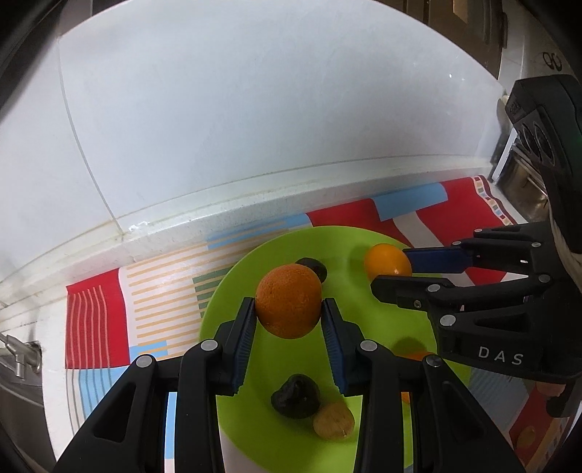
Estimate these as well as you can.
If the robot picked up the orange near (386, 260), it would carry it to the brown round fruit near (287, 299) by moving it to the left in the frame.
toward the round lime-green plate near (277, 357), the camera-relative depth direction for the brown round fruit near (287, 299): farther
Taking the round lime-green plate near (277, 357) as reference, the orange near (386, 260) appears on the right side in the photo.
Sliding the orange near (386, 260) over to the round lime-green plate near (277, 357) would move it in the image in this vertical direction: down.
